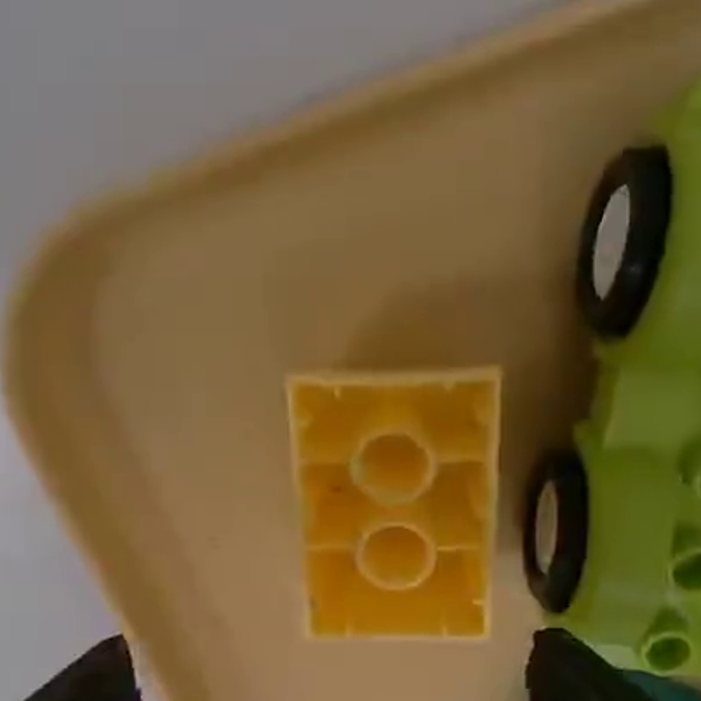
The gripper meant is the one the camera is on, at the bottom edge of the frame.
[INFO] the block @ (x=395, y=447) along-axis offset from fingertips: 2.4 centimeters
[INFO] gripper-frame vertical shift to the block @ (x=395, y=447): up by 2.2 centimeters
